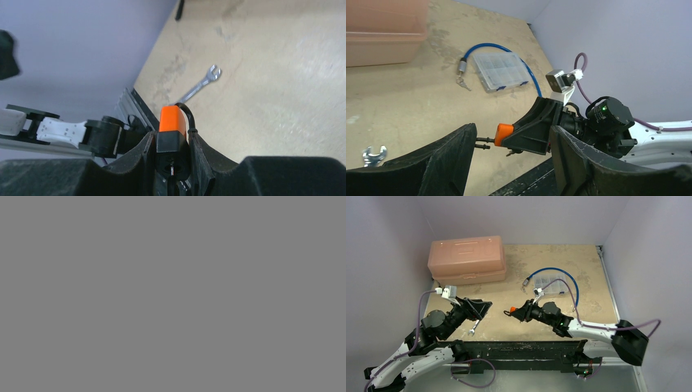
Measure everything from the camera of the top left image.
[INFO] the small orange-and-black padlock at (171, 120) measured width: 2 centimetres.
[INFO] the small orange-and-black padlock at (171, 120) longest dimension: 5 centimetres.
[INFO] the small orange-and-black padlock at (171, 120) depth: 12 centimetres.
